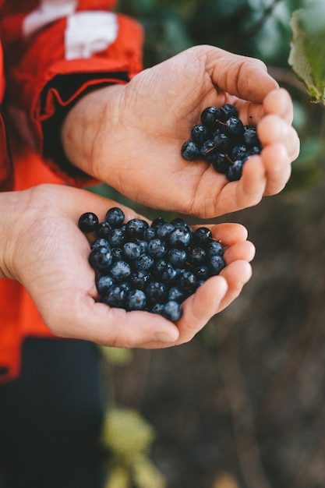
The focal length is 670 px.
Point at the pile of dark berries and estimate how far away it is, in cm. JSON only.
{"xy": [150, 261], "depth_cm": 44.2}
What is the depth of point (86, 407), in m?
0.583
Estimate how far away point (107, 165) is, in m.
0.477
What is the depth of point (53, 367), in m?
0.569
